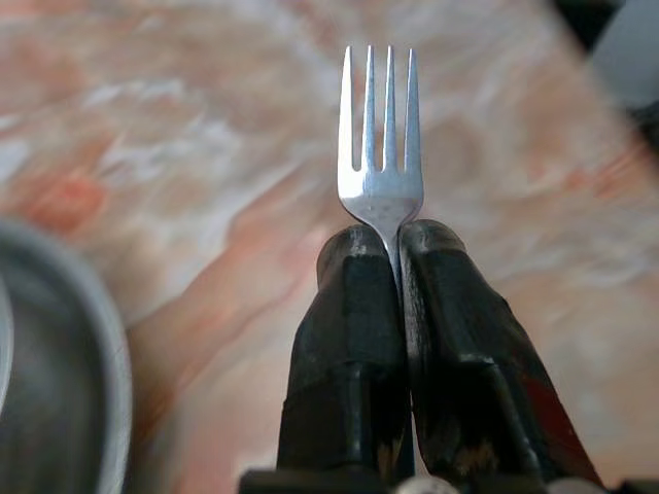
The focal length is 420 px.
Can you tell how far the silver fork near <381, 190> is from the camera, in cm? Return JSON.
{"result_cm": 10.7}

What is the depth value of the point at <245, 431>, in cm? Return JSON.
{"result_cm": 14.3}

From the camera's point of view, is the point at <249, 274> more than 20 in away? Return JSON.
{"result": false}

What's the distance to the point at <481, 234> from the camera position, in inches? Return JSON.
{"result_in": 8.2}

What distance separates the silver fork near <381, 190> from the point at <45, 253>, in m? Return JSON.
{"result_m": 0.141}

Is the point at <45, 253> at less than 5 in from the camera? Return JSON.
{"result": false}

